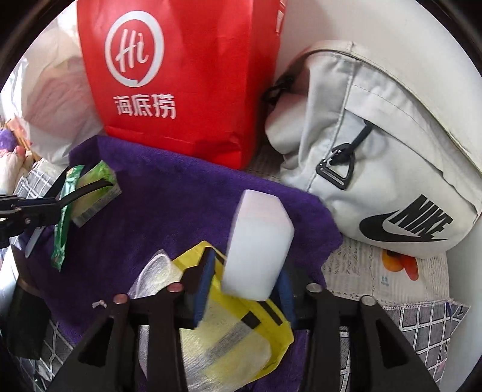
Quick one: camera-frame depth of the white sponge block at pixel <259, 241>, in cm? The camera is 9.1 cm from the white sponge block at pixel <259, 241>.
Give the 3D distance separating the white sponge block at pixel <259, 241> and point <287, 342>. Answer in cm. Estimated: 6.9 cm.
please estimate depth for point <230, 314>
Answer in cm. 10.2 cm or so.
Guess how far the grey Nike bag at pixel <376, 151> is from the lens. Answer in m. Maybe 0.117 m.
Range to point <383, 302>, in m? 0.142 m from the camera.
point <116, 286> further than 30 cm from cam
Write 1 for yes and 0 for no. 0
